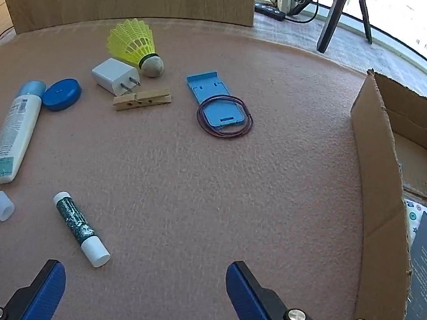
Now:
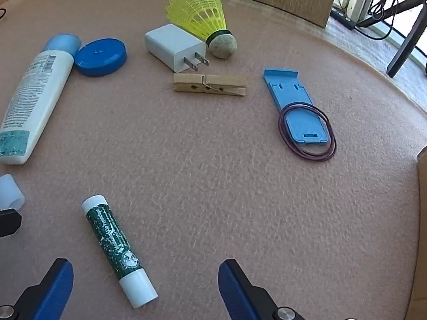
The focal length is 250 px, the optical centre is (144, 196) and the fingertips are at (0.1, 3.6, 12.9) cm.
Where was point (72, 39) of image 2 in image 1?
[38, 84]
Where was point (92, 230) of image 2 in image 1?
[61, 216]
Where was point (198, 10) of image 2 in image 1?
[129, 42]
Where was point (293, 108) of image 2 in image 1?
[210, 101]
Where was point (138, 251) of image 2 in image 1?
[95, 226]
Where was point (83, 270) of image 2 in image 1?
[58, 249]
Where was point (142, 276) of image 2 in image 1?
[96, 241]
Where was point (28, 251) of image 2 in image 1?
[17, 243]
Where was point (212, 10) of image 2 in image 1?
[140, 39]
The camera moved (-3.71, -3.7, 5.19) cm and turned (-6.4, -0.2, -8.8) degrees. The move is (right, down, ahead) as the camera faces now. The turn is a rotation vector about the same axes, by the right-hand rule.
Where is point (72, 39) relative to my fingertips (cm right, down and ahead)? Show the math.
Same point in image 1: (38, 84)
Lens distortion: too large to triangulate
Depth ~ 20.5 cm
Right of the camera ~ -7.2 cm
Down from the camera ~ -15.7 cm
Offset = (right, down, depth) - fingertips = (-7.2, -15.7, 20.5) - (0.1, 3.6, 12.9) = (-7.3, -19.3, 7.6) cm
Would closing now pinch that exact spot? no
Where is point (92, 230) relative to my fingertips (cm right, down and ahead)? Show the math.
Same point in image 1: (61, 216)
Lens distortion: small
Without the rotation = (61, 216) rotated by (6.4, 0.2, 8.8) degrees = (62, 175)
Disparity in y = 175 - 230 = -55 px
Pixels from centre = 175 - 196 = -21 px
Depth = (focal length * move down - pixels from centre * move ahead) / disparity = (250 * (-3.7) - (-21) * 5.19) / (-55) = (-925 - (-108.99)) / (-55) = -816.01 / (-55) = 14.8 cm
Right of the camera = (x - centre x) * depth / focal length = (92 - 144) * 14.8 / 250 = -3.1 cm
Down from the camera = (y - centre y) * depth / focal length = (230 - 196) * 14.8 / 250 = 2.0 cm
Offset = (right, down, depth) - fingertips = (-3.1, 2.0, 14.8) - (0.1, 3.6, 12.9) = (-3.2, -1.6, 1.9) cm
Would closing now pinch that exact spot? no
